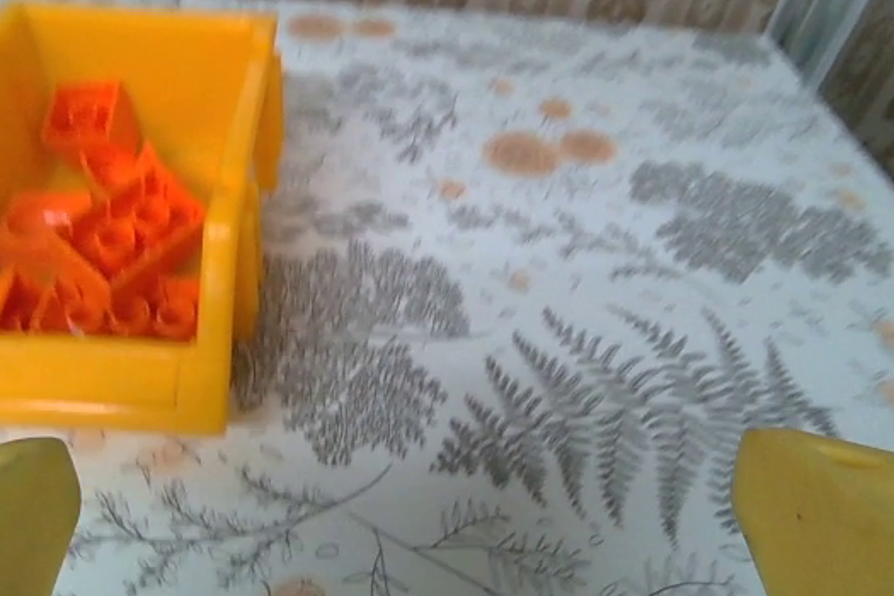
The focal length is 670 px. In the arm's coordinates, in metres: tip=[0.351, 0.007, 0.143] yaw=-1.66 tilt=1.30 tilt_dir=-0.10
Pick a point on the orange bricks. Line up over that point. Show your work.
Orange bricks: pixel (96, 239)
Spot straight below the gripper: below the picture
Gap right in the picture ≈ -0.101 m
Gap up in the picture ≈ 0.123 m
Picture right, in the arm's axes = (cos(yaw), sin(yaw)) = (cos(-1.66), sin(-1.66)) = (-0.089, -0.996)
Picture up, in the arm's axes = (-sin(yaw), cos(yaw)) = (0.996, -0.089)
Move = gap right × picture right + gap up × picture up = -0.101 × (-0.089, -0.996) + 0.123 × (0.996, -0.089) = (0.131, 0.090) m
Target = tip + move = (0.351, 0.007) + (0.131, 0.090) = (0.482, 0.097) m
Length of the move = √(0.131² + 0.090²) = 0.159 m
Already lined up (within 0.02 m)? 0.159 ≥ 0.02, so no
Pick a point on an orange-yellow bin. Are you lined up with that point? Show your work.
Orange-yellow bin: pixel (36, 377)
Spot straight below the gripper: below the picture
Gap right in the picture ≈ -0.105 m
Gap up in the picture ≈ 0.072 m
Picture right, in the arm's axes = (cos(yaw), sin(yaw)) = (cos(-1.66), sin(-1.66)) = (-0.089, -0.996)
Picture up, in the arm's axes = (-sin(yaw), cos(yaw)) = (0.996, -0.089)
Move = gap right × picture right + gap up × picture up = -0.105 × (-0.089, -0.996) + 0.072 × (0.996, -0.089) = (0.081, 0.098) m
Target = tip + move = (0.351, 0.007) + (0.081, 0.098) = (0.432, 0.105) m
Length of the move = √(0.081² + 0.098²) = 0.127 m
Lined up (within 0.02 m)? 0.127 ≥ 0.02, so no
